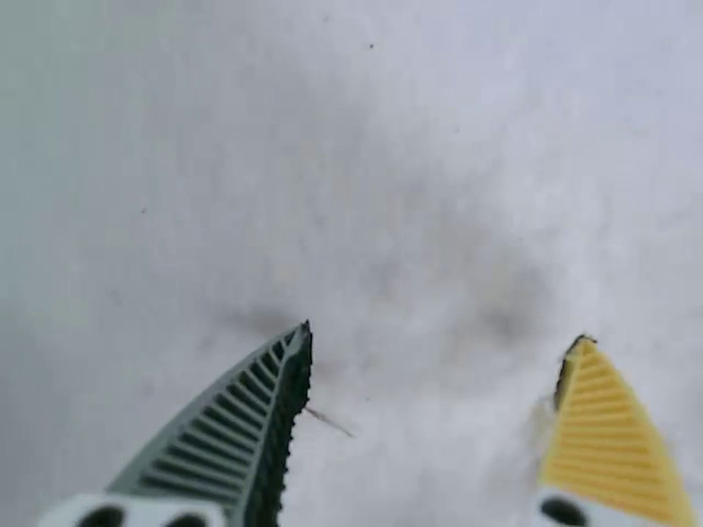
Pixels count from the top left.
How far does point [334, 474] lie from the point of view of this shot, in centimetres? 14.0
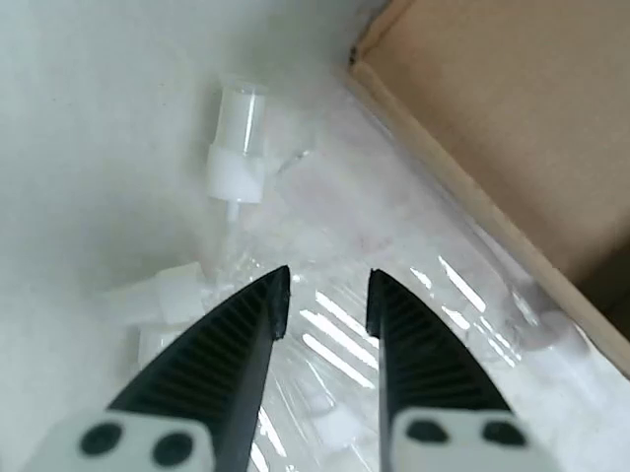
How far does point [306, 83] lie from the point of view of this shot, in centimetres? 17.4
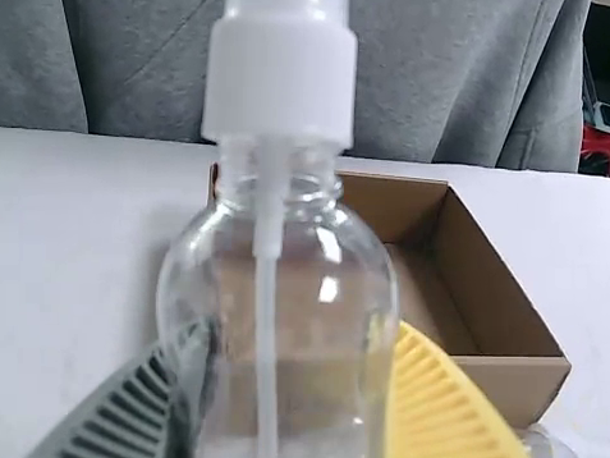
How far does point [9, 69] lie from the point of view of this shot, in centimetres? 45.4
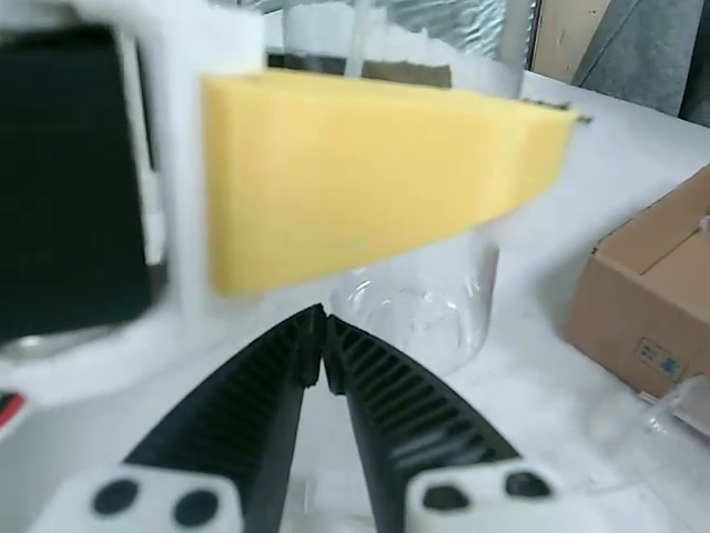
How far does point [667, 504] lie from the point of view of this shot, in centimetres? 19.4
